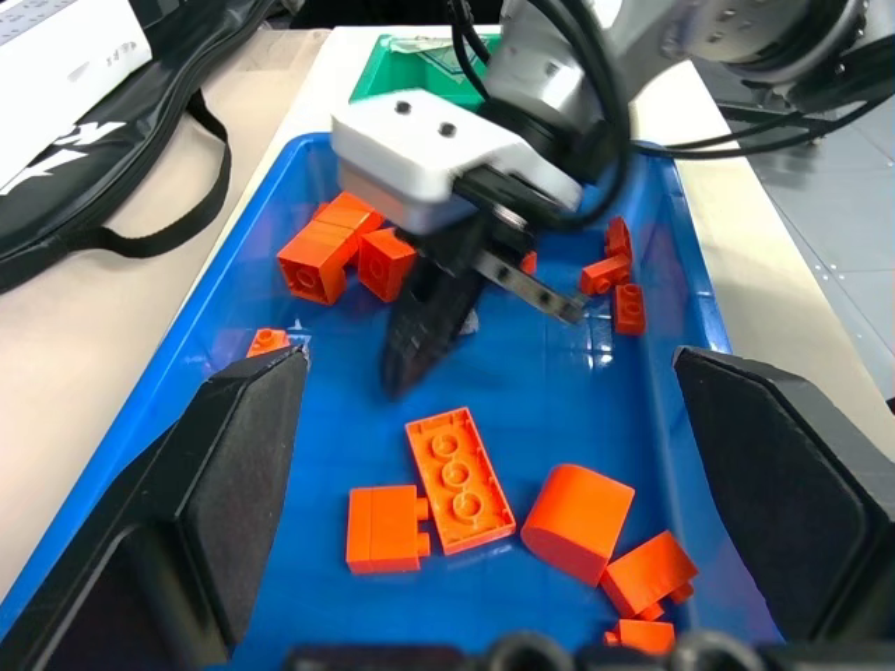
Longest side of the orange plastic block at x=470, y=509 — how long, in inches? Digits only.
2.2
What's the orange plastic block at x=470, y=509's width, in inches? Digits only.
1.1
